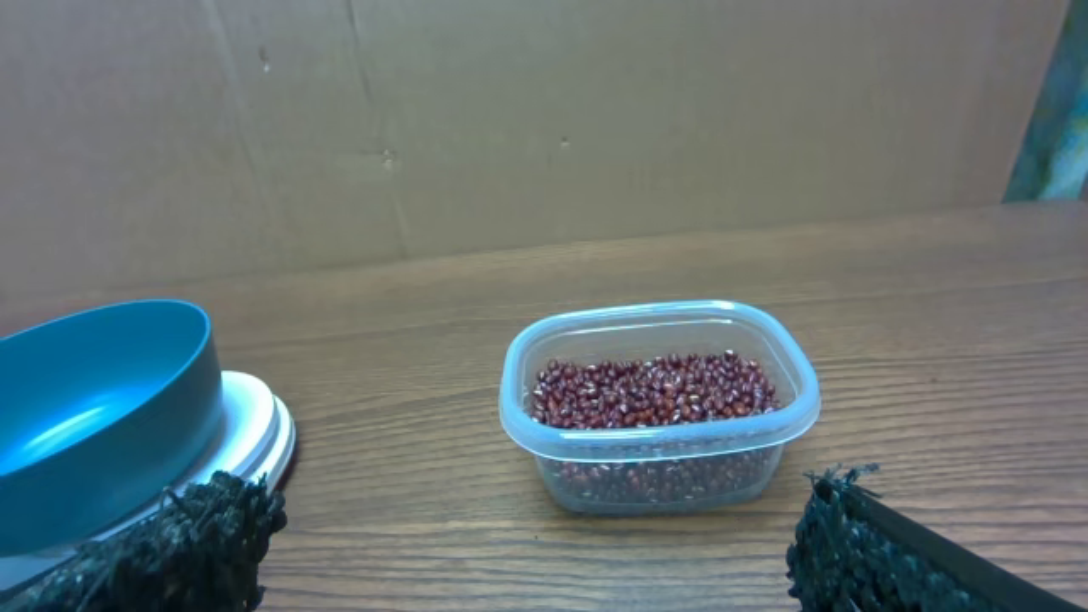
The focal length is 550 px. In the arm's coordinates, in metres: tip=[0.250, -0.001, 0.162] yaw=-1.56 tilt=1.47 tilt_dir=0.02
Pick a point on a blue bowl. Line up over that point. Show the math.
Blue bowl: pixel (111, 381)
Spot straight below the gripper: below the image
Gap right in the image ≈ -0.301 m
Gap up in the image ≈ 0.222 m
Image right, in the arm's axes = (cos(yaw), sin(yaw)) = (cos(-1.56), sin(-1.56)) = (0.011, -1.000)
Image up, in the arm's axes = (-sin(yaw), cos(yaw)) = (1.000, 0.011)
Move = gap right * image right + gap up * image up = -0.301 * (0.011, -1.000) + 0.222 * (1.000, 0.011) = (0.219, 0.303) m
New position = tip + move = (0.250, -0.001) + (0.219, 0.303) = (0.469, 0.302) m
Length of the move = sqrt(0.219^2 + 0.303^2) = 0.374 m
Already lined up (within 0.02 m)? 0.374 >= 0.02, so no
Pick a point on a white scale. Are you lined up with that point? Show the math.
White scale: pixel (250, 447)
Spot straight below the gripper: below the image
Gap right in the image ≈ -0.186 m
Gap up in the image ≈ 0.171 m
Image right, in the arm's axes = (cos(yaw), sin(yaw)) = (cos(-1.56), sin(-1.56)) = (0.011, -1.000)
Image up, in the arm's axes = (-sin(yaw), cos(yaw)) = (1.000, 0.011)
Move = gap right * image right + gap up * image up = -0.186 * (0.011, -1.000) + 0.171 * (1.000, 0.011) = (0.169, 0.188) m
New position = tip + move = (0.250, -0.001) + (0.169, 0.188) = (0.419, 0.187) m
Length of the move = sqrt(0.169^2 + 0.188^2) = 0.253 m
Lined up (within 0.02 m)? 0.253 >= 0.02, so no
